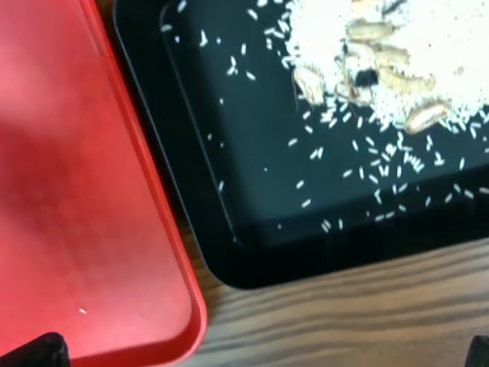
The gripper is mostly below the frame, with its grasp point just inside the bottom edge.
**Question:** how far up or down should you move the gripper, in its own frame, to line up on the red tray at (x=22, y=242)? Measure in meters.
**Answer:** The TCP, moving up or down in the gripper frame to center on the red tray at (x=22, y=242), needs to go 0.082 meters down.

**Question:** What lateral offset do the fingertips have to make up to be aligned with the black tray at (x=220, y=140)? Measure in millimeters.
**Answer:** Relative to the jaws, the side-to-side position of the black tray at (x=220, y=140) is 30 millimeters left.

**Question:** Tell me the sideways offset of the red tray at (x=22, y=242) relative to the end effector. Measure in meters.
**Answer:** To be in line with the red tray at (x=22, y=242), the fingertips should slide 0.181 meters left.

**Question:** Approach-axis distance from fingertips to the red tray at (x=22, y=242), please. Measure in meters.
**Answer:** The gripper's remaining advance to be level with the red tray at (x=22, y=242) is 0.190 meters.

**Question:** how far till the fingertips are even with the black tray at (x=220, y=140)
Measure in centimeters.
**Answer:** The gripper's remaining advance to be level with the black tray at (x=220, y=140) is 18.1 centimeters.

